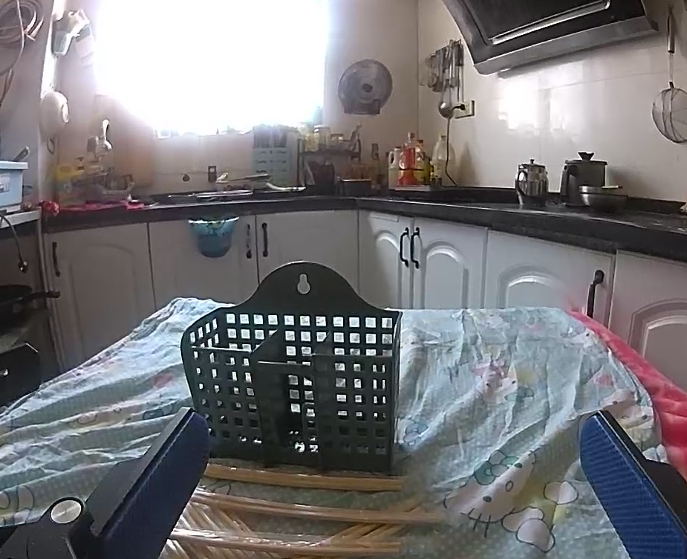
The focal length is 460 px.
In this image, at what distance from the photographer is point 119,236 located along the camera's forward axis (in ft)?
5.160

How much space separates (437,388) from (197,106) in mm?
2107

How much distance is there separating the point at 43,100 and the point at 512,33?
2.002 meters

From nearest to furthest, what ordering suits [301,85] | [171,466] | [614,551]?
[171,466]
[614,551]
[301,85]

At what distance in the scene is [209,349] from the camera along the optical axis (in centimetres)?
36.7

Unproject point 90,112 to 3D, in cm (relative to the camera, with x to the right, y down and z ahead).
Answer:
(-126.3, -80.9, 188.7)

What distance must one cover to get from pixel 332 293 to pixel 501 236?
2.431ft

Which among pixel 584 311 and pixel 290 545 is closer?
pixel 290 545

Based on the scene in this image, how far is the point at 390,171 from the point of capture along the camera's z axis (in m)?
2.235

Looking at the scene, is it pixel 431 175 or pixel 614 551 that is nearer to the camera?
pixel 614 551

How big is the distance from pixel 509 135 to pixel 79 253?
1.789 metres

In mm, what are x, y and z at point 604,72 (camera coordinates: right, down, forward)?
(856, -711, 1241)

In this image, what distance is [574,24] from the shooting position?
3.975 ft

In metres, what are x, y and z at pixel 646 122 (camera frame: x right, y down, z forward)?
(0.913, -0.495, 1.115)

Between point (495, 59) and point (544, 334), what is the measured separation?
1439 mm

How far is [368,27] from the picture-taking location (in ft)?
7.527

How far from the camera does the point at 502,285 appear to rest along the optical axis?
1.054 metres

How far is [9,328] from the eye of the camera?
119.5cm

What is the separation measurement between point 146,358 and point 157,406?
0.565 feet

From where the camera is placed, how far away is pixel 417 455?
0.378 metres

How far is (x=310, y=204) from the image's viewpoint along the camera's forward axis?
5.926 ft

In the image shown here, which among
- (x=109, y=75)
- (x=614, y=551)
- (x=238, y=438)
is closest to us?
(x=614, y=551)

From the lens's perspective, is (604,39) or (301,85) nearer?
(604,39)
